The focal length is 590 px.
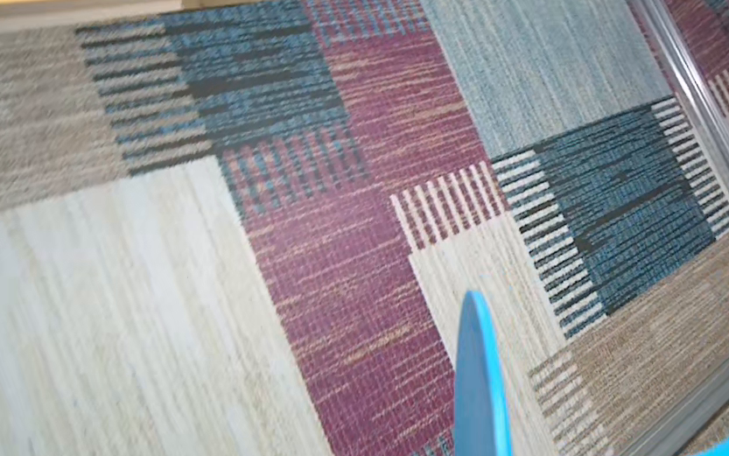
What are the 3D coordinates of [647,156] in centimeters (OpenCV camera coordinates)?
(40.4, -9.7, 77.6)

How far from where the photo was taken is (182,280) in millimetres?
533

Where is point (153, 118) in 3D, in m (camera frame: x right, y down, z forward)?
(-0.168, -0.089, 0.562)

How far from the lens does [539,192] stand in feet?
2.246

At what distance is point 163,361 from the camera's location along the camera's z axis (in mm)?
513

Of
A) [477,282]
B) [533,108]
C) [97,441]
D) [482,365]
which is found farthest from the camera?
[533,108]

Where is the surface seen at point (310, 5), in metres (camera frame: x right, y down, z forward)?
(-0.051, -0.219, 0.646)

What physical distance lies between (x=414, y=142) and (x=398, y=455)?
29.4 centimetres

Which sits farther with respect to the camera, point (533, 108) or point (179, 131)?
point (533, 108)

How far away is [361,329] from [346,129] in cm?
18.8

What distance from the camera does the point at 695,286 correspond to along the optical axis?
0.736 meters

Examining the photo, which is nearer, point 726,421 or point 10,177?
point 10,177

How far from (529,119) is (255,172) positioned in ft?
1.101

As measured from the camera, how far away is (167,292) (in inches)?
20.77

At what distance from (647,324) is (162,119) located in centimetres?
56.9

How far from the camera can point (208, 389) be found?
20.32 inches

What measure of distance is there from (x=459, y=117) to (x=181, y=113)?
28.1 cm

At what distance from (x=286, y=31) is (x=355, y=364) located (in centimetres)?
31.5

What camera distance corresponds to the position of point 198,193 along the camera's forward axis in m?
0.556

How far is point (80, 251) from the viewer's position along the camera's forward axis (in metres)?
0.518

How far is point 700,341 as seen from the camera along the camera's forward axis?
0.709 m

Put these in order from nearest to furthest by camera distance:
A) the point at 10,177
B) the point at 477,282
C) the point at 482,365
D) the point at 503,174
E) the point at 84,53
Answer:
the point at 482,365, the point at 10,177, the point at 84,53, the point at 477,282, the point at 503,174
